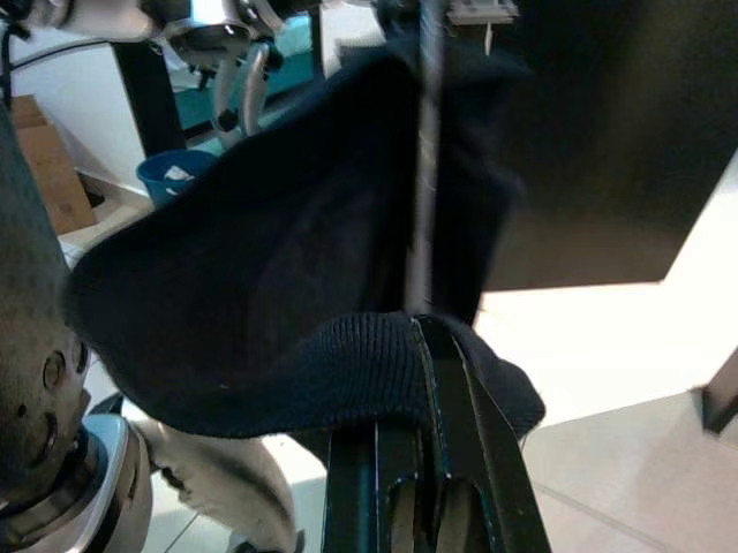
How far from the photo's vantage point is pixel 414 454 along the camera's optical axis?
0.066 m

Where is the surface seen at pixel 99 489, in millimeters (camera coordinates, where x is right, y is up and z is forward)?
(-169, -137, 295)

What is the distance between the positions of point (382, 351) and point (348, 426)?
1.3cm

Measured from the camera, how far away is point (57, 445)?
0.255 metres

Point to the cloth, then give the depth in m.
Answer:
[382, 357], 0.076 m

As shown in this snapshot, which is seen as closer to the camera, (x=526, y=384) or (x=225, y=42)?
(x=526, y=384)

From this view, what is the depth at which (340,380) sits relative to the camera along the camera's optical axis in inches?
3.00

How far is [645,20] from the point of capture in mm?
837

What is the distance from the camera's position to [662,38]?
2.780ft

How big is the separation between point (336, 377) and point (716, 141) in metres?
1.103

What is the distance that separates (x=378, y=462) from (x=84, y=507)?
11.90 inches

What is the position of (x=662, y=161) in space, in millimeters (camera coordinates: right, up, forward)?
(582, 216, 931)

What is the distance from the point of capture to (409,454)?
0.066 metres

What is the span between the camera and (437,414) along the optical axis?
0.068 metres

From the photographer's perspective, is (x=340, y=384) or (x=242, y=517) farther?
(x=242, y=517)

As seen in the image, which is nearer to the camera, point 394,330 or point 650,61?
point 394,330

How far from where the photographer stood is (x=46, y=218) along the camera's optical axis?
0.698ft
